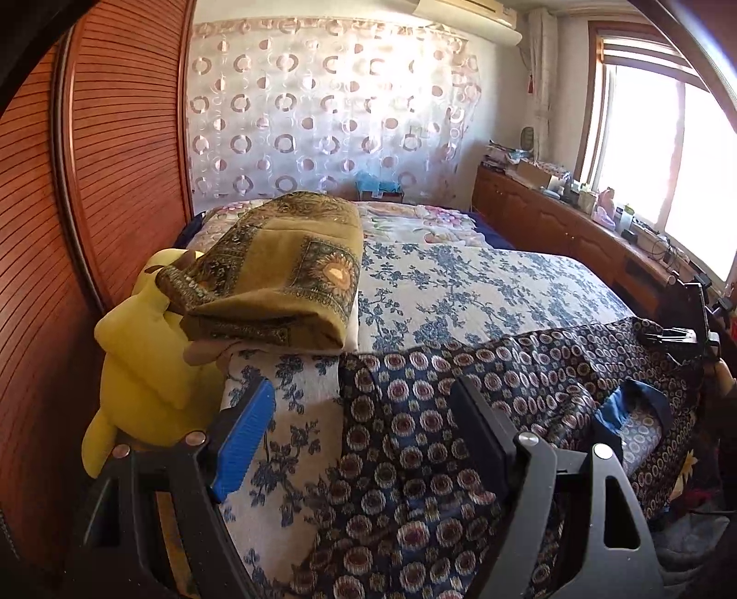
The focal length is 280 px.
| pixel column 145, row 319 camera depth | 31 centimetres. |
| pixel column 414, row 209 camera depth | 143 centimetres. |
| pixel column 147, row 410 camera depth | 27 centimetres. |
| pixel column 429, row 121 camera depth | 176 centimetres. |
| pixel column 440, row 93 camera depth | 162 centimetres. |
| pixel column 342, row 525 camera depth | 13 centimetres. |
